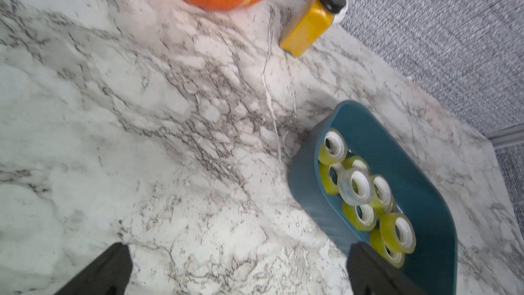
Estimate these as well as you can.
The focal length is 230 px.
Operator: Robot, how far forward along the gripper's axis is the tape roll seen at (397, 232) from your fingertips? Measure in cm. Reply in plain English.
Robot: The gripper's remaining advance to be level with the tape roll seen at (397, 232) is 15.9 centimeters.
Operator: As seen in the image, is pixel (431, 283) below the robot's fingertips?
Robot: Yes.
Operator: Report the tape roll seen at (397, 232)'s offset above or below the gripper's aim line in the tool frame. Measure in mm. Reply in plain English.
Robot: The up/down move of the end effector in its own frame that lines it up with the tape roll seen at (397, 232) is 183 millimeters down.
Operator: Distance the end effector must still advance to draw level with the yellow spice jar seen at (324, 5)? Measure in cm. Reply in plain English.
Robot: Looking down the gripper's axis, the fingertips are behind the yellow spice jar seen at (324, 5) by 28.7 centimeters.
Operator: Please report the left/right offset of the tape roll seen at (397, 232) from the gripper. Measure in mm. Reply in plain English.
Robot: The left-right offset of the tape roll seen at (397, 232) with respect to the end effector is 226 millimeters to the right.
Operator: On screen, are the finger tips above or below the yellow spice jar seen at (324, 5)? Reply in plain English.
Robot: The finger tips appear below the yellow spice jar seen at (324, 5) in the photo.
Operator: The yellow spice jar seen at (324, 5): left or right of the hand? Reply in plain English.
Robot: To bring the tool in line with the yellow spice jar seen at (324, 5), nudge it right.
